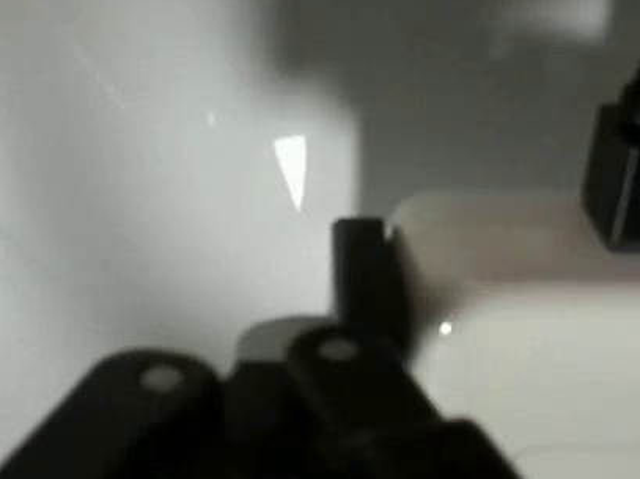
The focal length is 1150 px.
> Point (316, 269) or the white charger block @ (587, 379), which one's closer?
The white charger block @ (587, 379)
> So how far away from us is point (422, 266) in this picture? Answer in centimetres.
15.1 cm
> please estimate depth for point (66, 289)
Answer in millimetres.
184 mm
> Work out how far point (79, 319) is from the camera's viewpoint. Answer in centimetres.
18.8 cm
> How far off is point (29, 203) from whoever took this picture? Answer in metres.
0.176 m
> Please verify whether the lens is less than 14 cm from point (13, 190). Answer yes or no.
No
